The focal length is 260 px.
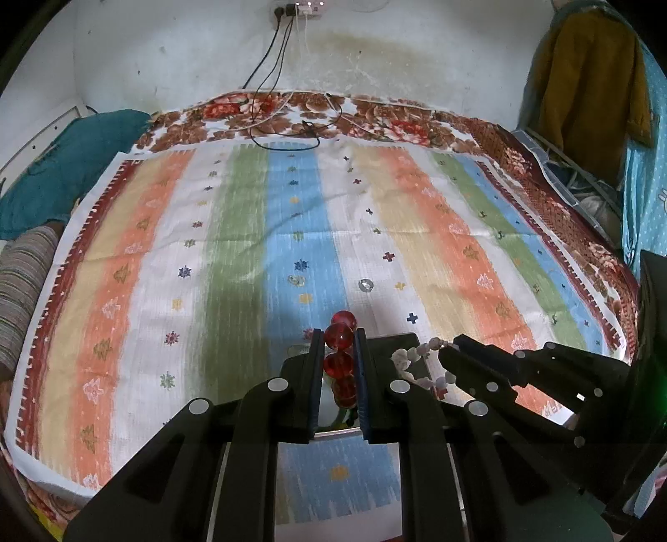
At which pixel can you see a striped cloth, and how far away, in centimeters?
(375, 209), 48.9 centimeters

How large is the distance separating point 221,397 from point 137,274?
0.250m

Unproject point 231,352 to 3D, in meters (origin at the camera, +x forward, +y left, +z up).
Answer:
(0.280, 0.128, -0.092)

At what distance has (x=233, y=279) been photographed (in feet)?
1.144

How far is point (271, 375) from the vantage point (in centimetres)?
27.3

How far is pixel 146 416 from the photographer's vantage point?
0.201 metres

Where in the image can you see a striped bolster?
(21, 292)

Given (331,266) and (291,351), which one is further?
(331,266)

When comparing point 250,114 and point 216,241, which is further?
point 250,114

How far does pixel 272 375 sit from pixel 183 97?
3.350 ft

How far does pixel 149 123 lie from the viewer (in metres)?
0.615

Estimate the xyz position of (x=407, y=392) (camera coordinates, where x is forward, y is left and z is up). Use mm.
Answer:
(72, -21, -36)

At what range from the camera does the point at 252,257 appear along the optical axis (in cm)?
37.9

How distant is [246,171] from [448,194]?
19.60 inches

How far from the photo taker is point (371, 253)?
0.412m

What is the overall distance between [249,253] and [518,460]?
0.398 metres

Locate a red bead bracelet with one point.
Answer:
(341, 355)

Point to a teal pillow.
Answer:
[62, 174]

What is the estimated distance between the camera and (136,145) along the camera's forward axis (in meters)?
0.566

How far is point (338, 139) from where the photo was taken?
0.682 metres

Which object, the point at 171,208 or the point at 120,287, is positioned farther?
the point at 171,208
